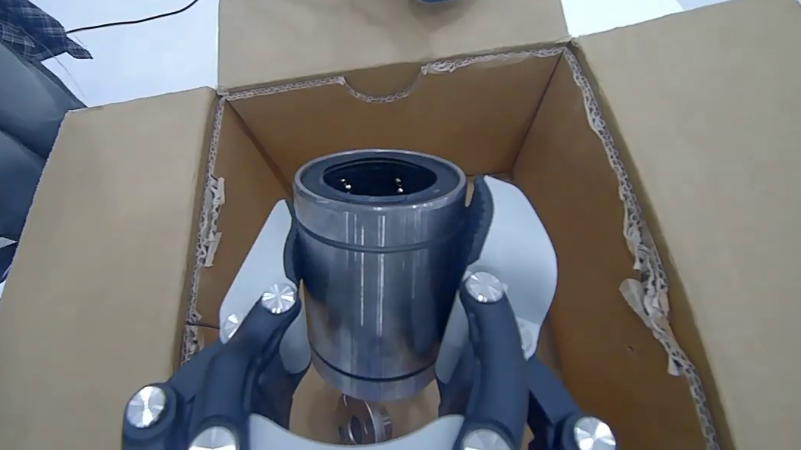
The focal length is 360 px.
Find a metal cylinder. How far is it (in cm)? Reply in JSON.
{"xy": [380, 219], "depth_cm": 8.6}
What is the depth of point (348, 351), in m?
0.102
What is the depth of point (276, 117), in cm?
25.9
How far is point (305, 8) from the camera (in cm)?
24.0
